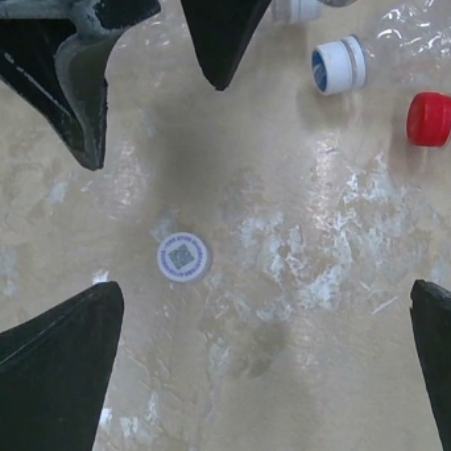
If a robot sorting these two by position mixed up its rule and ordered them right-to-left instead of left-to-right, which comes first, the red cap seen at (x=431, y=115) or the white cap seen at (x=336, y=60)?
The red cap

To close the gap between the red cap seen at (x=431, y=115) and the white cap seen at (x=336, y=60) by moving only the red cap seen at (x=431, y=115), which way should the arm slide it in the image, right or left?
Left

